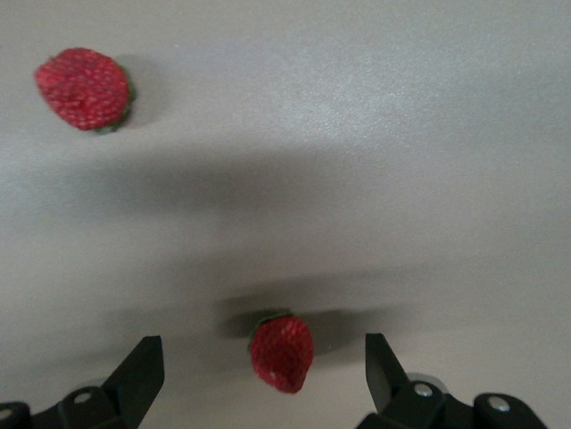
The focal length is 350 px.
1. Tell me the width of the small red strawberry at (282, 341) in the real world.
It measures about 3.0 centimeters.
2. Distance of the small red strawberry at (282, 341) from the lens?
Depth: 15.8 centimeters.
